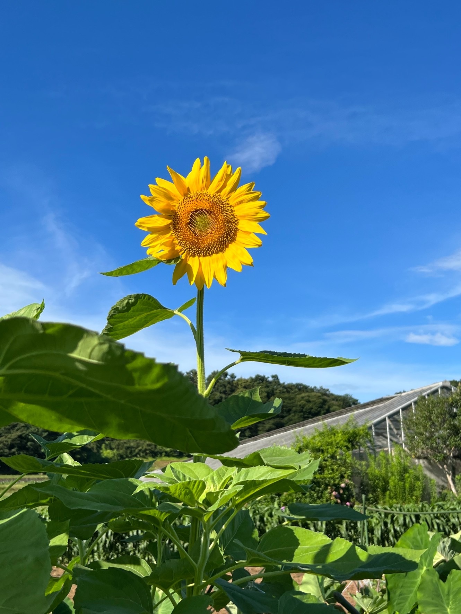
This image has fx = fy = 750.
Q: Guess how far the sunflower stem near (x=200, y=343) is from the lens.
A: 91.1 cm
Q: Tell me: the sunflower or the green leaf near (x=328, y=555), which is nearer the camera?
A: the green leaf
Q: what is distance of the sunflower center disc to the camera
A: 106.1 cm
